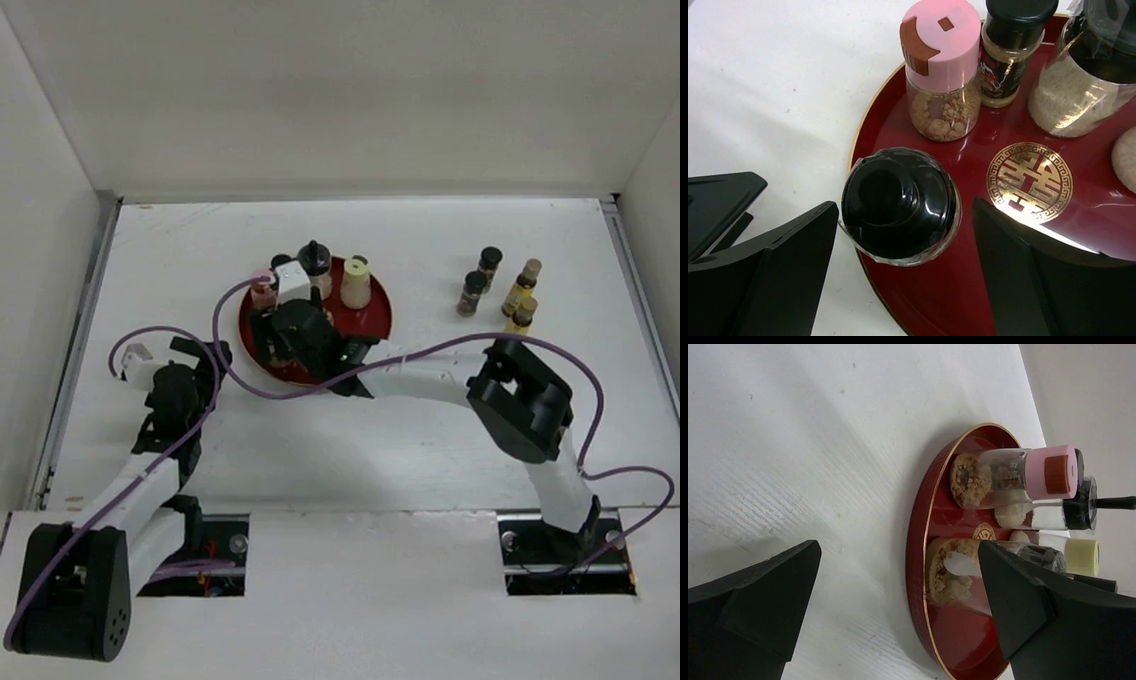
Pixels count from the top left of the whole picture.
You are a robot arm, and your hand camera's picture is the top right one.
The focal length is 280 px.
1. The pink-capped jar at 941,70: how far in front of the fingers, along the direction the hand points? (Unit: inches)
Approximately 2.5 in.
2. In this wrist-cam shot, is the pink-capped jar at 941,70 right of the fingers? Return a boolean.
True
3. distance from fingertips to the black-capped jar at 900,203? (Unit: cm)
Around 5.1 cm to the black-capped jar at 900,203.
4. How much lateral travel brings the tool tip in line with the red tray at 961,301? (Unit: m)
Close to 0.043 m right.
